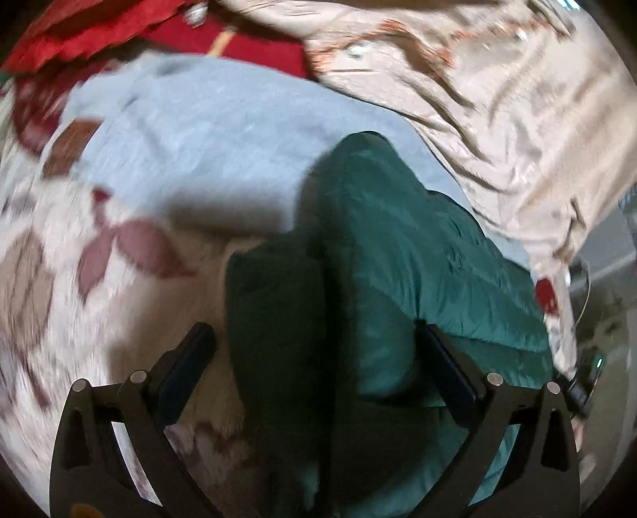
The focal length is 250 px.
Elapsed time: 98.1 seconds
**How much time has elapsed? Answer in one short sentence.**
The elapsed time is 98.1 seconds.

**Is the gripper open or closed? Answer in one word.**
Open

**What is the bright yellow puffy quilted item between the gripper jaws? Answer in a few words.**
It's dark green, not yellow.

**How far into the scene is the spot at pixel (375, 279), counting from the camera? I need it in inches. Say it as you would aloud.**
four inches

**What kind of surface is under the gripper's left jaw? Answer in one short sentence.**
It is a soft, pale fabric with a leafy floral pattern.

